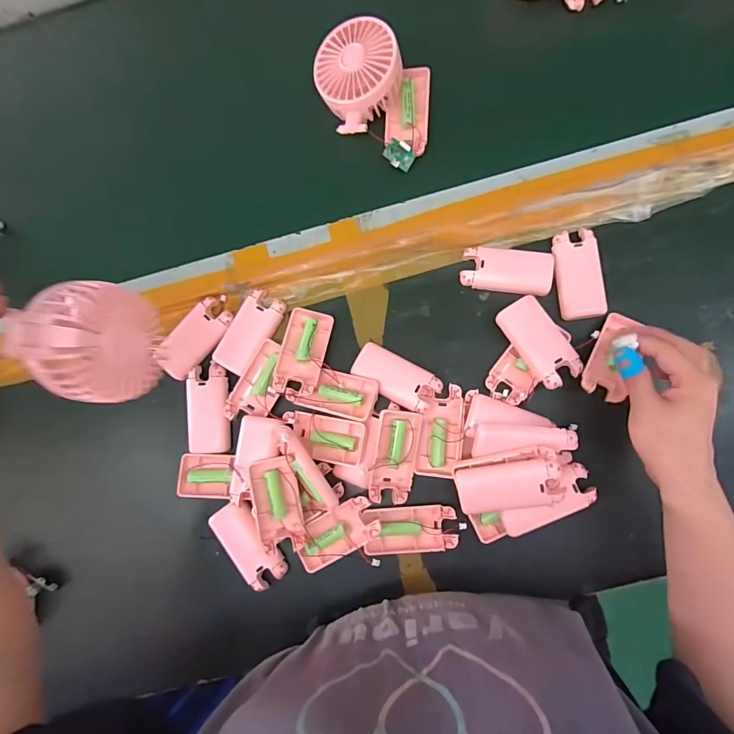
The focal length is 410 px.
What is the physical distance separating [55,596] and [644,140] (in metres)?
0.787

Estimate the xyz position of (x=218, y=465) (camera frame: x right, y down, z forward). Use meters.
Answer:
(-0.161, 0.108, 0.446)

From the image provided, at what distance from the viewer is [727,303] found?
0.414 meters

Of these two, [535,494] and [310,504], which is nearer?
[535,494]

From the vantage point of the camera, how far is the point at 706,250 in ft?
1.391

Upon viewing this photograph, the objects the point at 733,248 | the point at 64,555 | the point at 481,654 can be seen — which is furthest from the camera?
the point at 64,555

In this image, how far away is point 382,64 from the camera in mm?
423

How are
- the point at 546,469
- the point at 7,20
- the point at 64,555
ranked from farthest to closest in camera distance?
the point at 7,20 → the point at 64,555 → the point at 546,469

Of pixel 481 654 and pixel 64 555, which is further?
pixel 64 555

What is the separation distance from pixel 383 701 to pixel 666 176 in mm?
534

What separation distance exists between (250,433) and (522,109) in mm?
555

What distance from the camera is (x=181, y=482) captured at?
43.7 centimetres

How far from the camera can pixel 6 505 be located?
1.862ft

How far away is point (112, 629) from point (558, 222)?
66.1 centimetres

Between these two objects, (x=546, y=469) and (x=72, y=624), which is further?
(x=72, y=624)

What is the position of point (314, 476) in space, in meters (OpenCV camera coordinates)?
(-0.051, 0.107, 0.393)

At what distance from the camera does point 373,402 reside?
0.420 metres

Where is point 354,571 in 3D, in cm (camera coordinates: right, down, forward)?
(-1.4, 22.5, 43.6)

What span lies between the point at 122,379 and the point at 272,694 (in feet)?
0.783

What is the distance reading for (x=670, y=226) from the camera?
43.4cm

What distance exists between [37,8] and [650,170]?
0.721 m

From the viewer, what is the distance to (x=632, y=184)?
431mm

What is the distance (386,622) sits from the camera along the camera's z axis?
1.053ft
